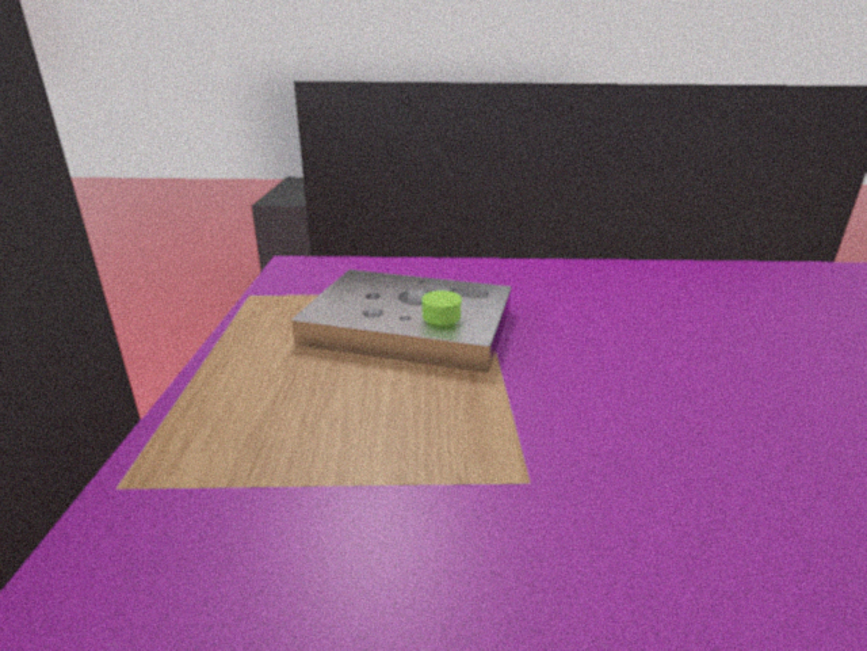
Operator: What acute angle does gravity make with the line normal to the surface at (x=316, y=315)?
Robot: 1 deg
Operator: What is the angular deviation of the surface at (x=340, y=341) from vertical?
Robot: 0 deg
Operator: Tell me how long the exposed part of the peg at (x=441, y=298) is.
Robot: 2.0 centimetres
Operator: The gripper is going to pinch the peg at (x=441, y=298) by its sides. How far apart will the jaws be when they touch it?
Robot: 4.2 centimetres
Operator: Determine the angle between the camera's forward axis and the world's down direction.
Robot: 63 deg
